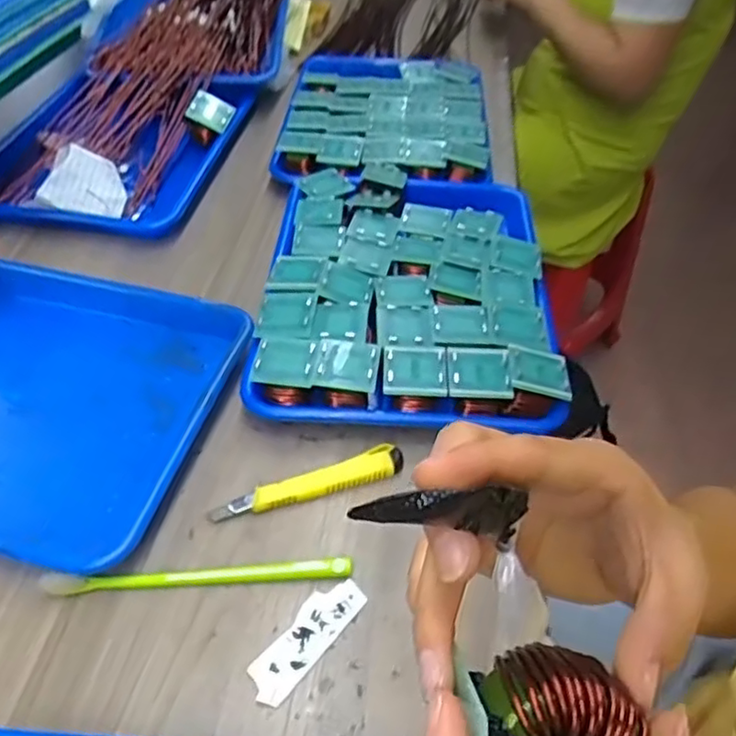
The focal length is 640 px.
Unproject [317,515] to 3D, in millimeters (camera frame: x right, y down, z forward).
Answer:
(-36, 103, 446)

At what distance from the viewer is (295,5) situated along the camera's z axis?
4.307 ft

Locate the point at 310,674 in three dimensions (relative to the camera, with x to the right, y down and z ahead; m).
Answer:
(-0.033, 0.179, 0.370)

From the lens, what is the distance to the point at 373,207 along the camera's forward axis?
0.624 metres

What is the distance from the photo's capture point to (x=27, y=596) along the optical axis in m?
0.401

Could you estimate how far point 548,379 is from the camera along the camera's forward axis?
18.44 inches

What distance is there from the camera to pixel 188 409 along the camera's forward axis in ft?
1.632

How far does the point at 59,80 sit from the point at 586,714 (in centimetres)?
96.0

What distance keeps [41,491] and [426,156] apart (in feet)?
1.681

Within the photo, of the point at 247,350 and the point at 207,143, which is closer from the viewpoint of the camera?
the point at 247,350

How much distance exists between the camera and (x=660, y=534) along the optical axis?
195 millimetres

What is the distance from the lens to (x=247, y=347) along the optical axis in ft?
1.700

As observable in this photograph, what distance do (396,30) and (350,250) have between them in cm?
114.7

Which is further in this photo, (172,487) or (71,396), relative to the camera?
(71,396)

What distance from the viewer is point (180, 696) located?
1.182ft

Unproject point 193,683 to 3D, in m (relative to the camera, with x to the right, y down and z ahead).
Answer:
(-0.101, 0.181, 0.366)

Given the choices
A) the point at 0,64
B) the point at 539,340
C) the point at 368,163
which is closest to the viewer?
the point at 539,340

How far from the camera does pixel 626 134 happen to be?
1140 millimetres

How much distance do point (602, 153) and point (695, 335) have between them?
2.333ft

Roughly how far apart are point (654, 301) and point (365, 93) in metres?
1.148

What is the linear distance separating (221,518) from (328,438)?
0.332 feet

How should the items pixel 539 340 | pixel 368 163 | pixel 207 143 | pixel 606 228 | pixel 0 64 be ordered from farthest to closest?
pixel 606 228, pixel 207 143, pixel 368 163, pixel 0 64, pixel 539 340

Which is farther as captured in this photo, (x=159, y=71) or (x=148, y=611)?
(x=159, y=71)
